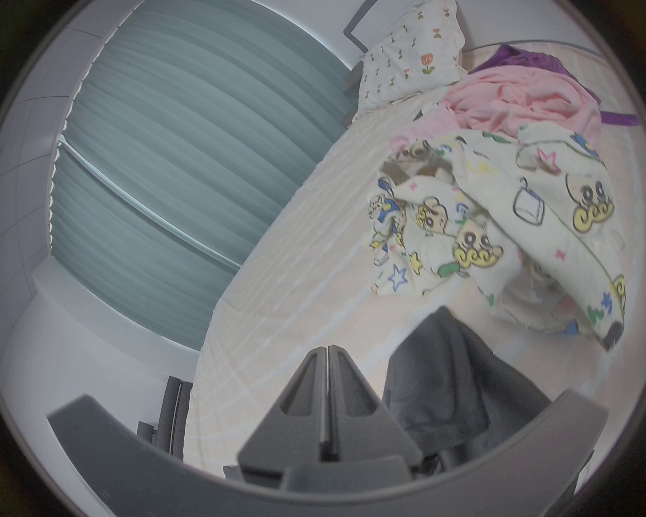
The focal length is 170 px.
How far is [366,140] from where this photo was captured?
0.527 meters

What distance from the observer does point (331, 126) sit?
3.628 feet

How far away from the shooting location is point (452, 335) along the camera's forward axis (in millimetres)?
104

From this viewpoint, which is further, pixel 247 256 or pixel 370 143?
pixel 247 256

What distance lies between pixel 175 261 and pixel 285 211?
1.203 m

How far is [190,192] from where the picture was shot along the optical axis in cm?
106.1

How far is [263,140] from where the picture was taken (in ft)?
3.401

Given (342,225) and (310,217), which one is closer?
(342,225)

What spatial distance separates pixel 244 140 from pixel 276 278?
42.94 inches

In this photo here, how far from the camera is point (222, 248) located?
1338mm

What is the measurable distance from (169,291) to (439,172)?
209.9 centimetres

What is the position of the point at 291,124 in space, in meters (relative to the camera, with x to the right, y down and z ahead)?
(-0.217, -0.941, 1.028)

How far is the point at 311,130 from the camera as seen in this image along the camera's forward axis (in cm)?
108.2

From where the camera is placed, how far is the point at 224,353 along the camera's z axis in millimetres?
527

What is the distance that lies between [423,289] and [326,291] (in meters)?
0.162

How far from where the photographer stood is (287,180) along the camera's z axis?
1217mm

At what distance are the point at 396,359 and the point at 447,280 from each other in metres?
0.087

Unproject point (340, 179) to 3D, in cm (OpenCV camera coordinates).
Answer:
(5.5, -24.3, 50.8)

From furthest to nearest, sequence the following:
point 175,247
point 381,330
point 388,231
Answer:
point 175,247
point 388,231
point 381,330

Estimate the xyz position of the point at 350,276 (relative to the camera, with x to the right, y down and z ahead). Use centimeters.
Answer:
(4.2, 2.6, 25.9)

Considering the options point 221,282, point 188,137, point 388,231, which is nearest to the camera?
point 388,231

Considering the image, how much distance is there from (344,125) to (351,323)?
1.432m
